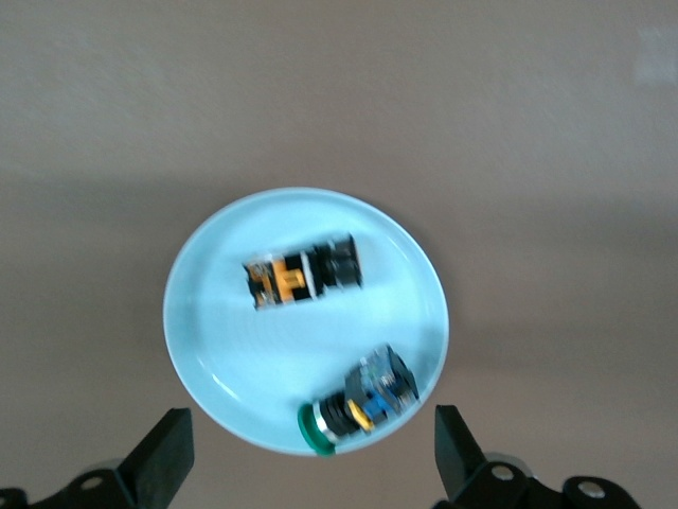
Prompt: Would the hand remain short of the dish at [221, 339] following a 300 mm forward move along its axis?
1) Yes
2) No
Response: 2)

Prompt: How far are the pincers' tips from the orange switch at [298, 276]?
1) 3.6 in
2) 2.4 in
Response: 1)

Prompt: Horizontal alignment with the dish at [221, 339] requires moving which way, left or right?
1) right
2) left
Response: 2)

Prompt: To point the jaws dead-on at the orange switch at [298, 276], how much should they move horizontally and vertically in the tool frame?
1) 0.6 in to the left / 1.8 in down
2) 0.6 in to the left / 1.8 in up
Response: 2)

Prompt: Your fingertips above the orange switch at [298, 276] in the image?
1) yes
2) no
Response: 2)

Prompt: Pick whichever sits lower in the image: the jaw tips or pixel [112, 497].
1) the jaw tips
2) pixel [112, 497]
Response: 2)

